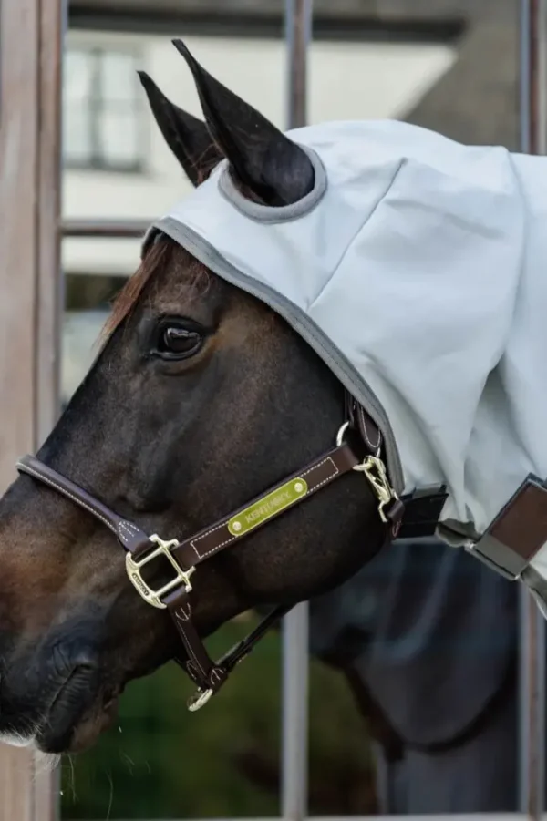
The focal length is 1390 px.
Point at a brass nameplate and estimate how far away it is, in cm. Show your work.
Pixel: (268, 507)
Edges: (230, 530), (306, 482)
Apparent size = √((306 - 230)² + (530 - 482)²) = 90 px
Physical size ≈ 8.7 cm
Distance from the camera = focal length × physical size / apparent size = 1390 × 8.7 / 90 = 134.4 cm
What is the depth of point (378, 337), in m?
1.293
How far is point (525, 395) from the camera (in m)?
1.315
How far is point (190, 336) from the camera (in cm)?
133.1
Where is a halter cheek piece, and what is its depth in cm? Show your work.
Pixel: (230, 536)
Edges: (134, 585), (383, 467)
Apparent size = √((383 - 134)² + (585 - 467)²) = 276 px
Physical size ≈ 26.4 cm
Distance from the camera = focal length × physical size / apparent size = 1390 × 26.4 / 276 = 133.0 cm
